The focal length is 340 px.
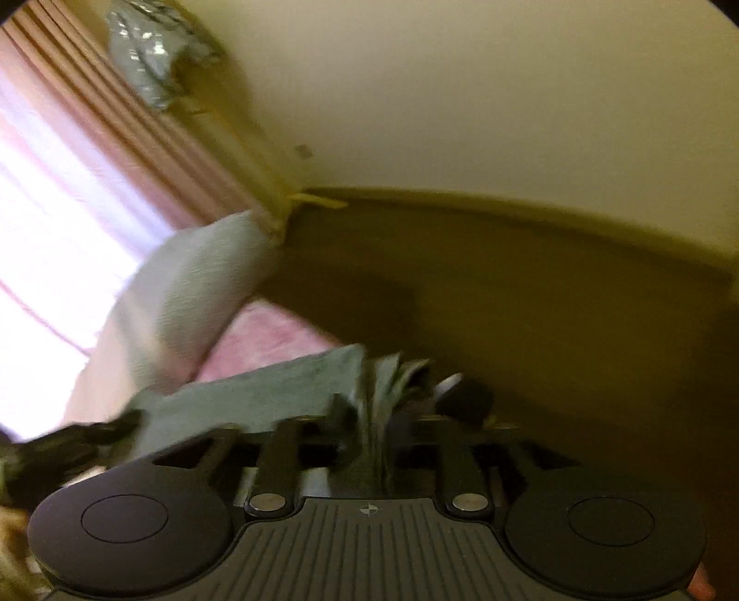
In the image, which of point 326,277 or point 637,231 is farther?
point 326,277

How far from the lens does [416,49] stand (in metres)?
0.80

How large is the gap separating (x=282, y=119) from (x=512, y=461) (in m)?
1.81

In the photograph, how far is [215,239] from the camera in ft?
2.08

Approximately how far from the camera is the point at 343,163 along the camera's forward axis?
1570 millimetres

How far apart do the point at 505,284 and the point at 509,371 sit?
1.002 ft

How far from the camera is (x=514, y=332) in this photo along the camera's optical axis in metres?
0.97

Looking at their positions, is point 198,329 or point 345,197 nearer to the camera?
point 198,329

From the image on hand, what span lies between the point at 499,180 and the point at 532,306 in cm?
47.5

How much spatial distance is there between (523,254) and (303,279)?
3.308ft

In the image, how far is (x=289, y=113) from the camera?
1.40 meters

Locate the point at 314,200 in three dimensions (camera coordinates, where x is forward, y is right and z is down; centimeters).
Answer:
(185.6, -32.2, -68.2)

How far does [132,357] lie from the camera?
1.905ft

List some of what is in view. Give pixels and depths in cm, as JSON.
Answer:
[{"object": "wooden headboard", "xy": [508, 287], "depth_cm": 105.1}]

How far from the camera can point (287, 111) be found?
1.40 meters

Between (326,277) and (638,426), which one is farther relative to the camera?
(326,277)

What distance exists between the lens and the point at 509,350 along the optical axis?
3.099 feet

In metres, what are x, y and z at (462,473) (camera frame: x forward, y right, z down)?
(0.067, 0.020, 0.033)
